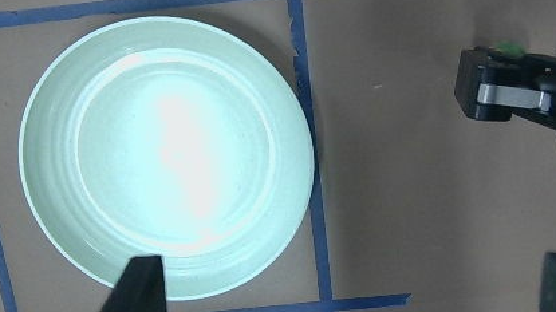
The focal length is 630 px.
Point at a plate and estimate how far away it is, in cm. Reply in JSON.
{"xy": [165, 154], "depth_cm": 43.7}
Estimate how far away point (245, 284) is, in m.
0.467
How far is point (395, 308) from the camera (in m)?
0.472
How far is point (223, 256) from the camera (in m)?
0.448
